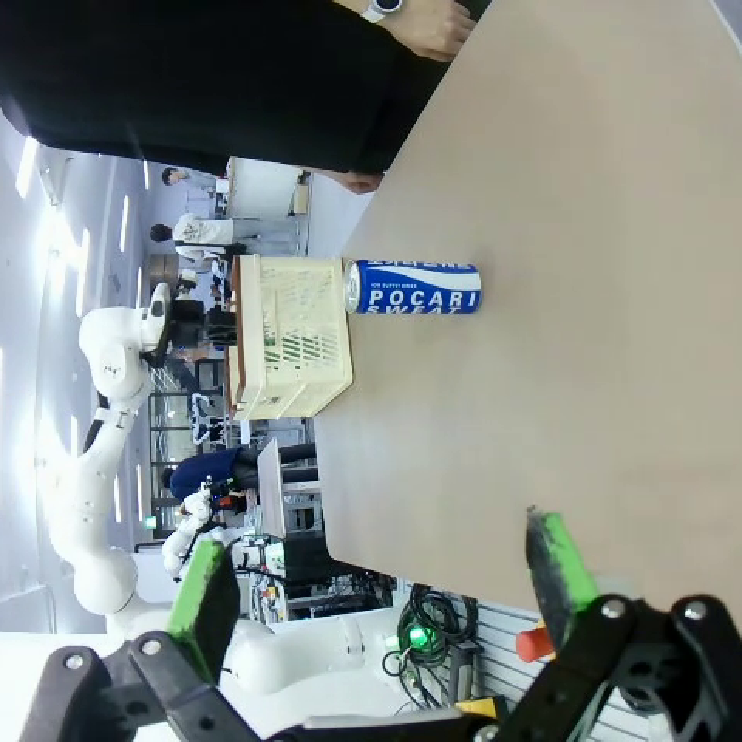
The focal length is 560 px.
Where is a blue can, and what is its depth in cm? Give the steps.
Location: (415, 289)
Edge pixels: (414, 263), (414, 314)
Size in pixels = 314 − 263 = 51 px
Actual size ≈ 4.8 cm
Distance = focal length × actual size ÷ size in pixels = 560 × 4.8 ÷ 51 = 52.7 cm
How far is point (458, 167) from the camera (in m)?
0.62
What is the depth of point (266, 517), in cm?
363.9
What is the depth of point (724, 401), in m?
0.30
